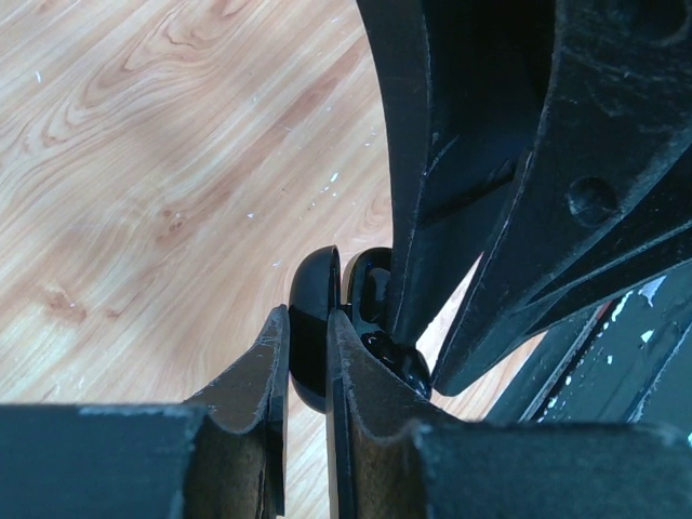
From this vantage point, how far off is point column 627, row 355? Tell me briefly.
Seen from the camera, point column 627, row 355 lies at a depth of 40.8 cm.

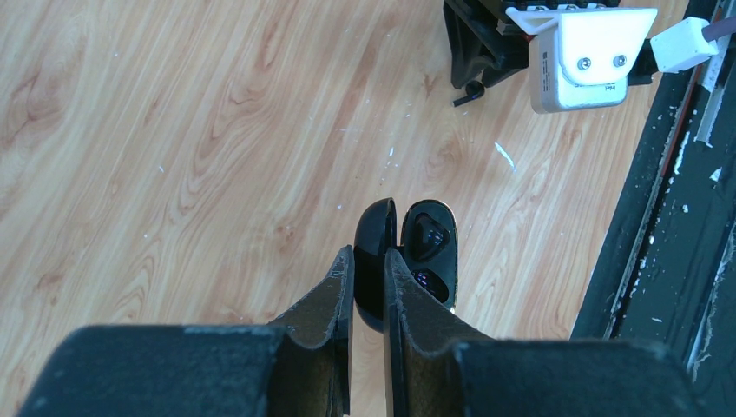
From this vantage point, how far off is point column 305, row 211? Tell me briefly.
Seen from the camera, point column 305, row 211 lies at a depth of 35.0 cm.

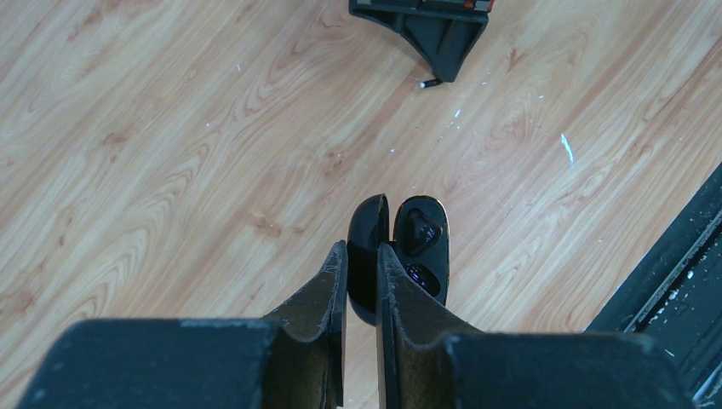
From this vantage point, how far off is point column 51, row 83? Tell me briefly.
Seen from the camera, point column 51, row 83 lies at a depth of 37.8 cm.

